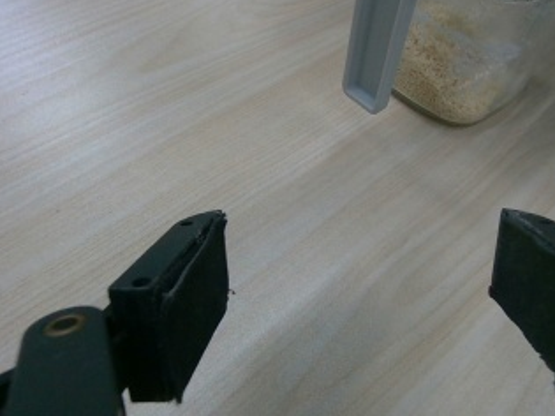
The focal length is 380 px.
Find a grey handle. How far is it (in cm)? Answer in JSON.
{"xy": [379, 55], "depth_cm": 14.9}
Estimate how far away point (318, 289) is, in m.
0.145
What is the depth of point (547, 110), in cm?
20.6
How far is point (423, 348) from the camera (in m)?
0.135
